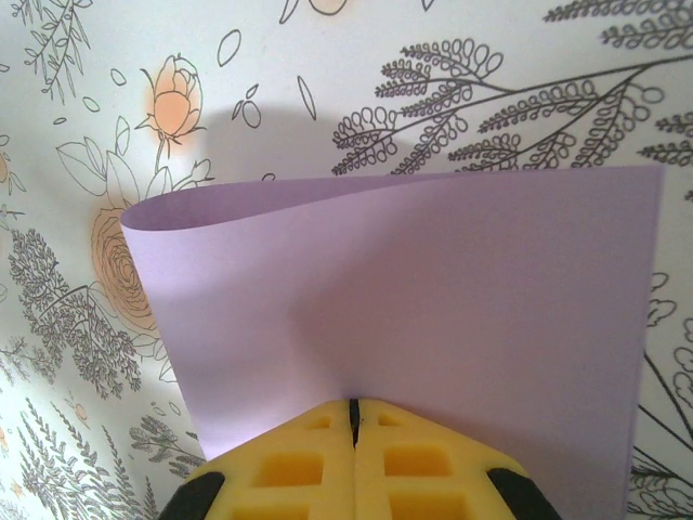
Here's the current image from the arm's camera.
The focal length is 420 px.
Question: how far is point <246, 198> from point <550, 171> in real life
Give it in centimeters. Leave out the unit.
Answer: 5.9

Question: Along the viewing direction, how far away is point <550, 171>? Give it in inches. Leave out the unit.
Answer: 2.4

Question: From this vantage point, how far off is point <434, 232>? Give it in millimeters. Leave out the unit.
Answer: 73

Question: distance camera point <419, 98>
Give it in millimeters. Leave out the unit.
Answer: 69

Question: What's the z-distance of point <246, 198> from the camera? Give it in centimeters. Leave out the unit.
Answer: 9.0

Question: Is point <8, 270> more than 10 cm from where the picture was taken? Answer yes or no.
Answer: Yes

